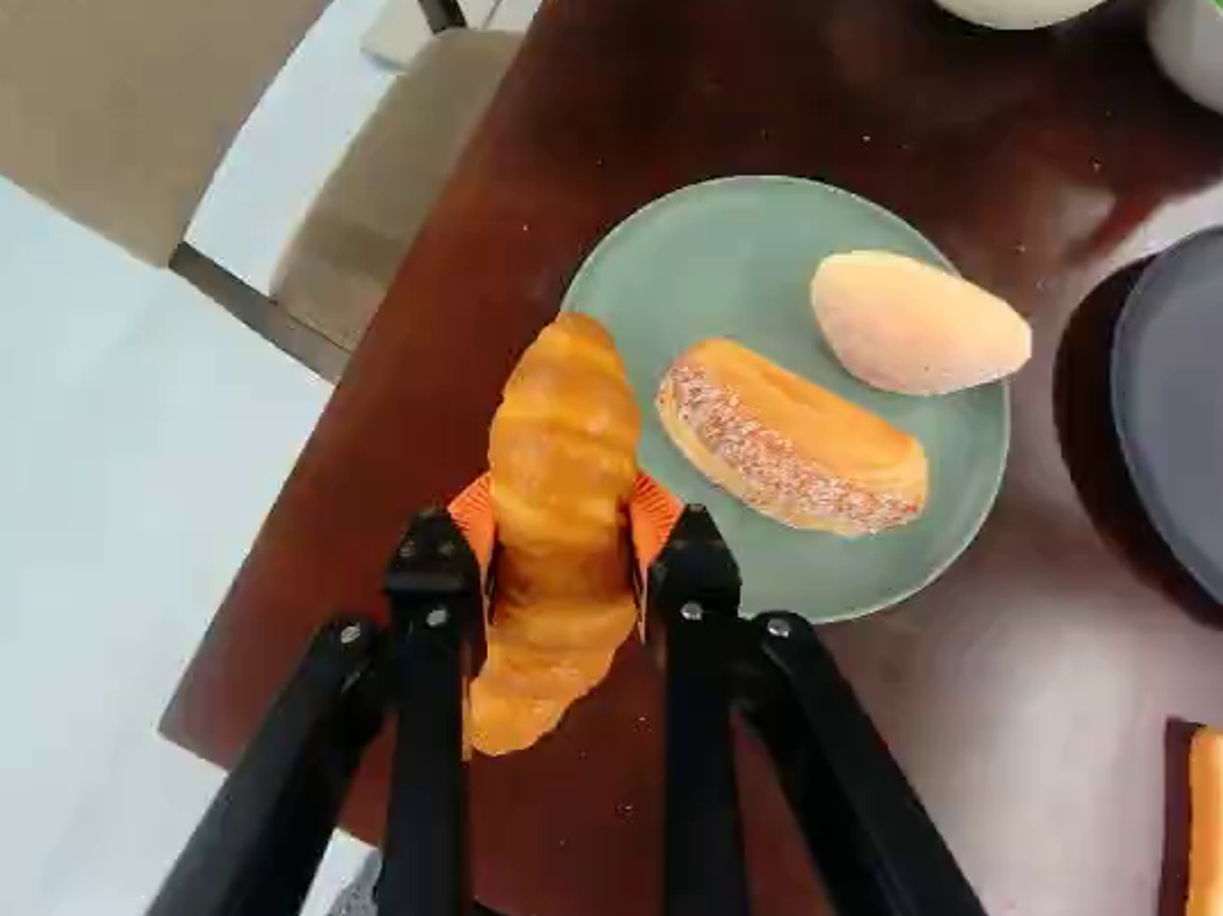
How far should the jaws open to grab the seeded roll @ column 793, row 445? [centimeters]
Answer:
6.9 cm
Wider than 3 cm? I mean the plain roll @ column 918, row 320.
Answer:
yes
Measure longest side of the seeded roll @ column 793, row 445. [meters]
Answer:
0.132 m
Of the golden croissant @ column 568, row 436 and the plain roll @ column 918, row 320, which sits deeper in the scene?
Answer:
the plain roll
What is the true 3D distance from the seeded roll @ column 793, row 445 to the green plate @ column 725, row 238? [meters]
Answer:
0.147 m
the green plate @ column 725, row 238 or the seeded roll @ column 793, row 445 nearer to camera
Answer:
the seeded roll
